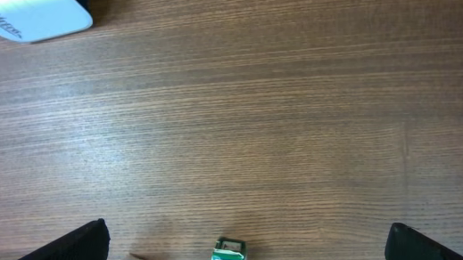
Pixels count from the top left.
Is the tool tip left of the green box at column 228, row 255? No.
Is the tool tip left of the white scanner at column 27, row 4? No.
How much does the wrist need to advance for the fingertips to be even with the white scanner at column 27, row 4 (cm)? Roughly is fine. Roughly 18 cm.
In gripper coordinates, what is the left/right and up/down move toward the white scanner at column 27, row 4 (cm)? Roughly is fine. 18 cm left, 7 cm up.
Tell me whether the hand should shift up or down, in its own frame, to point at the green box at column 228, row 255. Down.
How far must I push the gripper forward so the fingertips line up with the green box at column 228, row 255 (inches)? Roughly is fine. Roughly 4 in.
